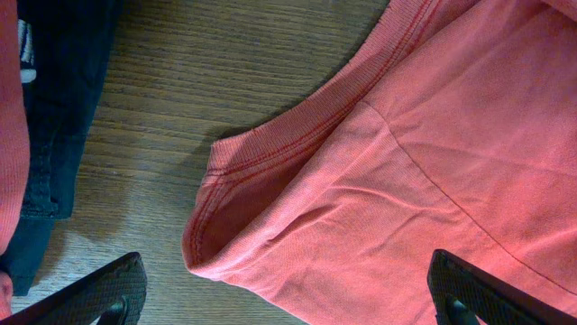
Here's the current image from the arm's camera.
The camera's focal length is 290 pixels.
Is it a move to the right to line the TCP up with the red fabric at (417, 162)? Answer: yes
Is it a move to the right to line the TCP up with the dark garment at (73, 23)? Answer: no
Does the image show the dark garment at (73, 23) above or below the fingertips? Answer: above
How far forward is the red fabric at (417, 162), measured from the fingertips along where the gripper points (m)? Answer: 0.078
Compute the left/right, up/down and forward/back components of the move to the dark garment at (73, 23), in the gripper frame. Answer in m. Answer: left by 0.082, then up by 0.071, then forward by 0.052
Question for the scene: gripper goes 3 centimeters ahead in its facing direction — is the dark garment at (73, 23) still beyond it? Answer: yes
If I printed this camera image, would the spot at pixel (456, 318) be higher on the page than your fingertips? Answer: no
